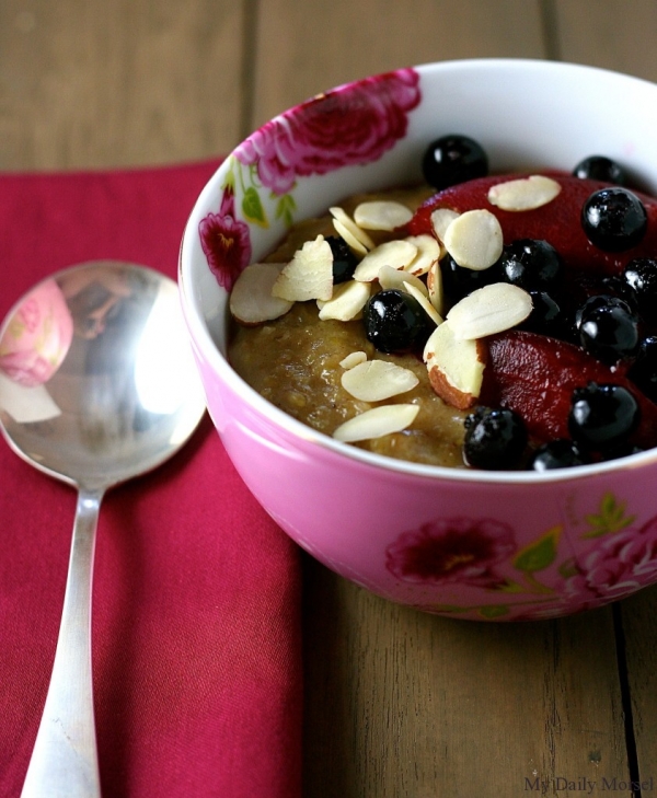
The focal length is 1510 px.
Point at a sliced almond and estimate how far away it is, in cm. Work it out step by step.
Position in the image: (490, 311)
Opposite edges: (450, 324), (530, 296)
Size in pixels = √((530 − 450)² + (324 − 296)²) = 85 px
True size ≈ 1.8 cm
Distance from the camera = focal length × true size / size in pixels = 1510 × 1.8 / 85 = 32.0 cm
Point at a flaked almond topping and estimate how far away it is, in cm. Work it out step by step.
Position in the image: (377, 423)
Opposite edges: (333, 436), (418, 409)
Size in pixels = √((418 − 333)² + (436 − 409)²) = 89 px
True size ≈ 1.8 cm
Distance from the camera = focal length × true size / size in pixels = 1510 × 1.8 / 89 = 30.5 cm
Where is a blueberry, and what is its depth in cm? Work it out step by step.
Position in the image: (602, 416)
Opposite edges: (568, 429), (637, 403)
Size in pixels = √((637 − 568)² + (429 − 403)²) = 74 px
True size ≈ 1.4 cm
Distance from the camera = focal length × true size / size in pixels = 1510 × 1.4 / 74 = 28.6 cm
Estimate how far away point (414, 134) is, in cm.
37.6
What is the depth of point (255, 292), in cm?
34.0
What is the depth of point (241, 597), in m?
0.334
